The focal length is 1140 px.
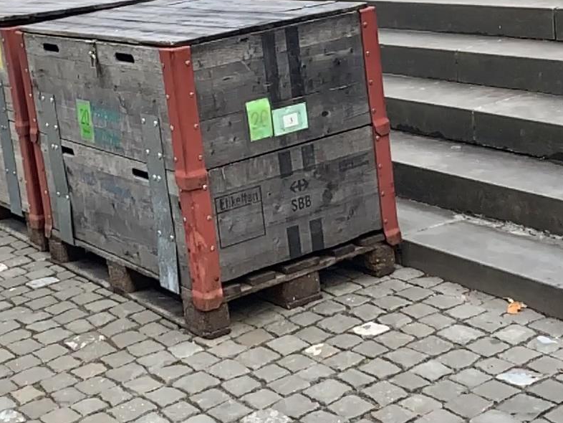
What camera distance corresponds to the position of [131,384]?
3.33 meters

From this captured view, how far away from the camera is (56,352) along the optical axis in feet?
11.8

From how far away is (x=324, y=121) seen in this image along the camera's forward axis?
12.2ft

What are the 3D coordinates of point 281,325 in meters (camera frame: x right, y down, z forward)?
(0.00, 0.35, 3.63)

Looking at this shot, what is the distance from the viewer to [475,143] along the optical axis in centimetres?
457

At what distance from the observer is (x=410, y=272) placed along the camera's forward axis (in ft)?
12.9

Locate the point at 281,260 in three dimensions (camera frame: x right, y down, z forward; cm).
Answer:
(0, 16, 376)

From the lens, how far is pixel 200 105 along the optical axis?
3.46m

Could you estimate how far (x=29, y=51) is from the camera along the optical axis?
165 inches

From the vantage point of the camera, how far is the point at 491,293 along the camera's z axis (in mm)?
3699

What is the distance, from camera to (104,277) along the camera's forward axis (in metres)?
4.22
